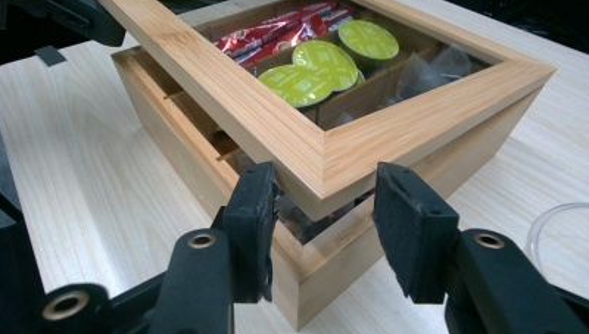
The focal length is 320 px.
The distance from the camera to the spot at pixel (x=548, y=178) is 0.265 m.
The z-distance from the camera to the spot at pixel (x=580, y=174) is 0.269 m.
The real-world distance between the spot at pixel (x=83, y=299) and the spot at pixel (x=548, y=178) is approximately 0.327 m.
The spot at pixel (x=83, y=299) appears at a camera distance of 0.055 m.
Going straight from the spot at pixel (x=411, y=217) to the spot at pixel (x=43, y=149) covers 0.321 m.
By my estimate, the spot at pixel (x=309, y=52) is 0.249 m from the camera.
